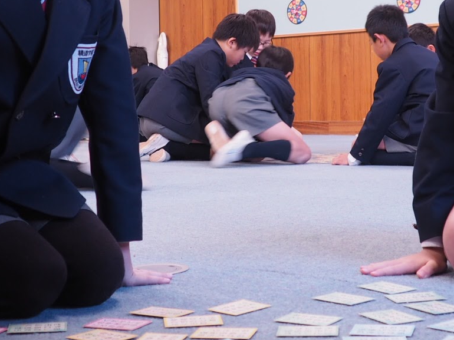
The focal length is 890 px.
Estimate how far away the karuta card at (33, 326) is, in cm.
153.0
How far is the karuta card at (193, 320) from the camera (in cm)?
151.1
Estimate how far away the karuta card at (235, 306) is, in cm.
161.2
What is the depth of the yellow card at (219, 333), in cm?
144.6
